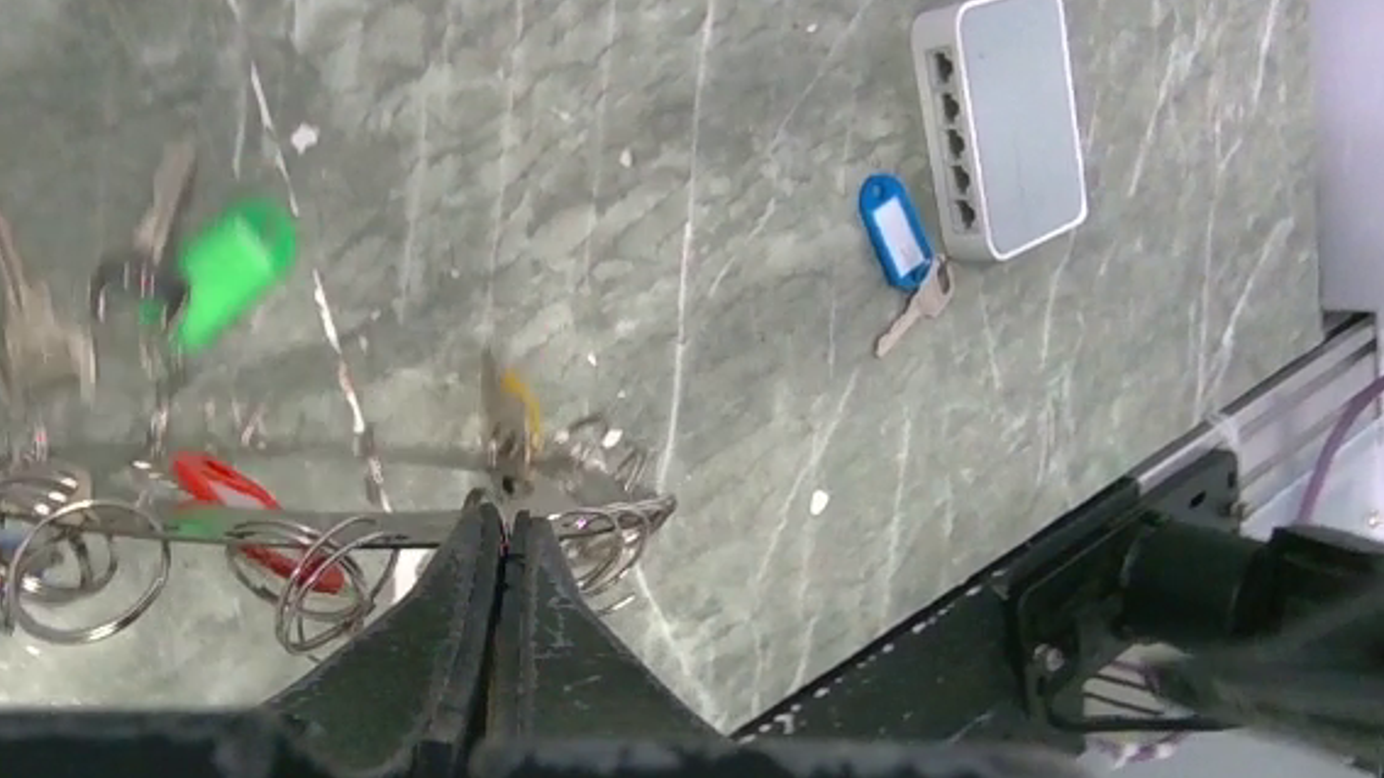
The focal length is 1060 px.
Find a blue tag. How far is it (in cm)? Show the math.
Position in the image: (892, 225)
Edges: (872, 175), (919, 285)
Size in the image = √((919 − 872)² + (285 − 175)²) = 120 px
True size ≈ 4.9 cm
Distance from the camera = focal length × true size / size in the image = 1060 × 4.9 / 120 = 43.3 cm
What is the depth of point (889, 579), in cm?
45.2
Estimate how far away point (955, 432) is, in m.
0.46
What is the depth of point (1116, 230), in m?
0.51
